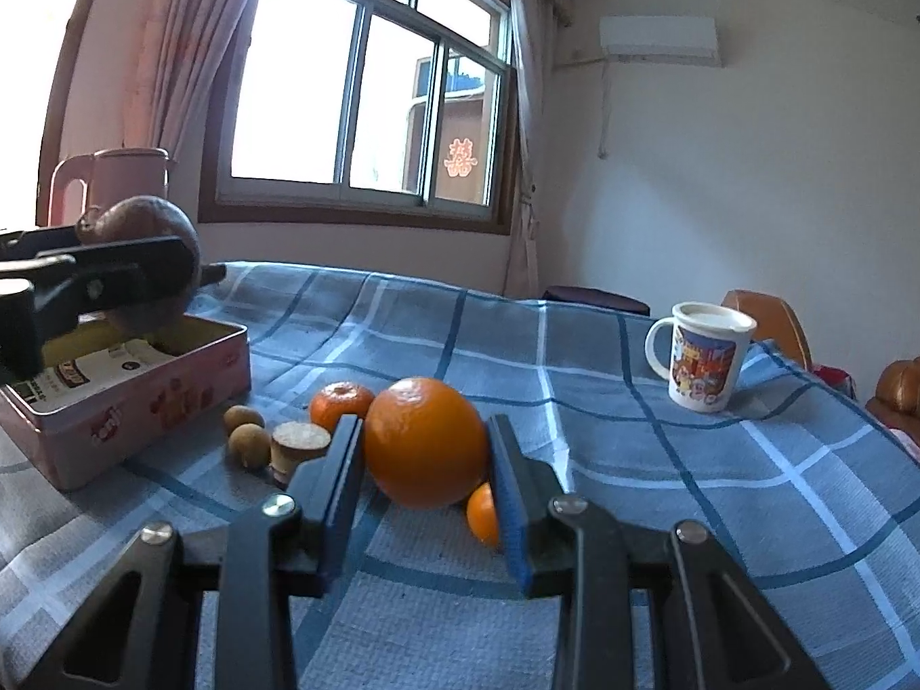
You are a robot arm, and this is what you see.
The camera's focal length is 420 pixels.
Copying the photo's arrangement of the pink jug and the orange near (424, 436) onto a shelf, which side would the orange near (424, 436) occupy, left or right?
Right
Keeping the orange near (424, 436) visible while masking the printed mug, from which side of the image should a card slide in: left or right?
Right
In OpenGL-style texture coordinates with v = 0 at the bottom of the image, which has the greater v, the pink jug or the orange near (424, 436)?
The pink jug
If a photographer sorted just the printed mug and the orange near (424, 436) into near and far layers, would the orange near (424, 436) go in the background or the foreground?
The foreground
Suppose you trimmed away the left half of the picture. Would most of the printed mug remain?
Yes
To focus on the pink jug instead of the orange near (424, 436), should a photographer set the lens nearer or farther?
Farther
